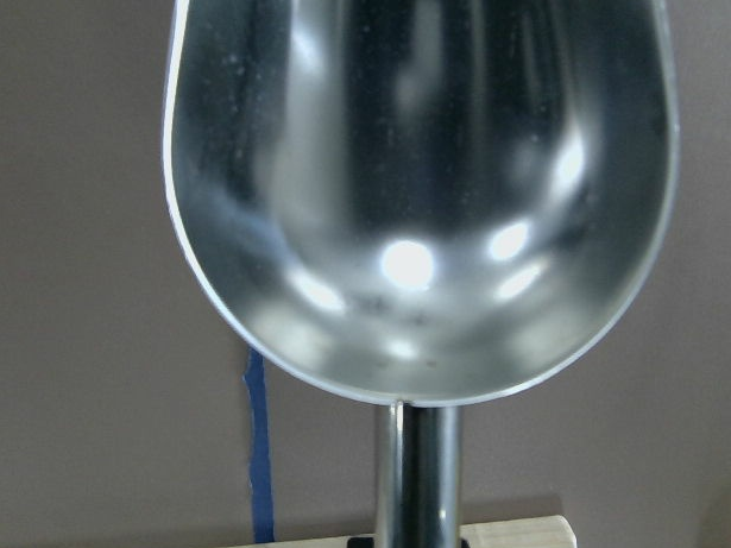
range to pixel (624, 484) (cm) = 25.2
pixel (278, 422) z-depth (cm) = 24.5
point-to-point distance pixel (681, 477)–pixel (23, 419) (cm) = 29.9
